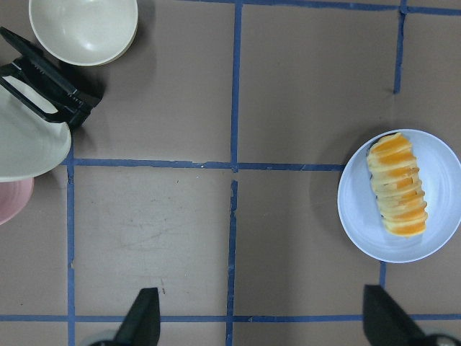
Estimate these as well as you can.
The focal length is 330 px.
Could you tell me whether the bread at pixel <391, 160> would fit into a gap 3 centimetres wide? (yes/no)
No.
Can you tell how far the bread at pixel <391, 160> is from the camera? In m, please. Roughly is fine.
0.47 metres.
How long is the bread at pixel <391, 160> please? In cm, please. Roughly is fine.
15 centimetres.
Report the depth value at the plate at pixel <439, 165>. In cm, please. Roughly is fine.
51 centimetres.
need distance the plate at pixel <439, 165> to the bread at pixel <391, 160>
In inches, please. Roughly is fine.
4 inches.
